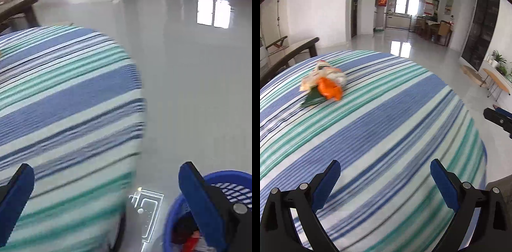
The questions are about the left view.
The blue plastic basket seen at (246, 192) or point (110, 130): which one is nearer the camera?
point (110, 130)
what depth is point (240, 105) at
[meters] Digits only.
0.831
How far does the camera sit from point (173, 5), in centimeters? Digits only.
186.1
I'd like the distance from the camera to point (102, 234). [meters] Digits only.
0.131
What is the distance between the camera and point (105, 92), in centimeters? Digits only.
23.1
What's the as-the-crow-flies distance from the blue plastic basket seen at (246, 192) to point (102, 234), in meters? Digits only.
0.363
